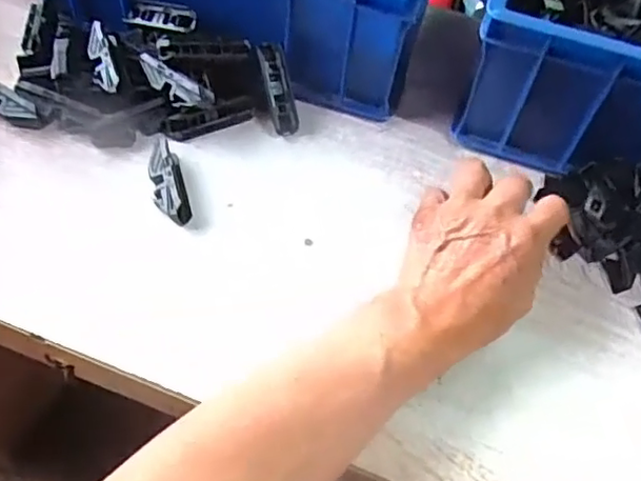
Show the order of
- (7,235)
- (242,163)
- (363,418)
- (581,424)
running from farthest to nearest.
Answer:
(242,163) → (7,235) → (581,424) → (363,418)

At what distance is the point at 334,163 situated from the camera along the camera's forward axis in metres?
0.510

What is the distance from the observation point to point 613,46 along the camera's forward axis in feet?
1.376

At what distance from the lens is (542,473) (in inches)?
14.74

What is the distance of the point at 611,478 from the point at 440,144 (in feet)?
0.911

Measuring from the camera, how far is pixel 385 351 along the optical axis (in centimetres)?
35.7

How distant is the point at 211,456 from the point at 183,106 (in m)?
0.288

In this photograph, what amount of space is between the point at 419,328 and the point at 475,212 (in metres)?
0.090

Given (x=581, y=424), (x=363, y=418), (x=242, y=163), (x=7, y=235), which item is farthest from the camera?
(x=242, y=163)

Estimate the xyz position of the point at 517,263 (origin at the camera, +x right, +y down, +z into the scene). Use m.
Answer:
(0.120, 0.014, 0.389)

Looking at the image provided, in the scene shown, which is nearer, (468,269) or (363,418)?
(363,418)

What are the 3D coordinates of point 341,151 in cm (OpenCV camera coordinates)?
(1.7, -7.3, 51.8)

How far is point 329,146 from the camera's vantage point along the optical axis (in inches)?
20.44

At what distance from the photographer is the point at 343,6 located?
1.501 ft

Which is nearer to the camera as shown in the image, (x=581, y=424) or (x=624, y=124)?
(x=581, y=424)

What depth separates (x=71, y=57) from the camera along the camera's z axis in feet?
1.655

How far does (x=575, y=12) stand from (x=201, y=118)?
0.308m

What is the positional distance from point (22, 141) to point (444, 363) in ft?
1.179

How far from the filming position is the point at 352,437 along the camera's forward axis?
336 mm

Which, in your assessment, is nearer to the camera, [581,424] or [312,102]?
[581,424]

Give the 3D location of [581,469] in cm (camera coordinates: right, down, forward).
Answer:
(15.5, 13.6, 37.7)

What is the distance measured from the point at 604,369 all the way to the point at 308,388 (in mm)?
211

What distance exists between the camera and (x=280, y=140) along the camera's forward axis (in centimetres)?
51.8
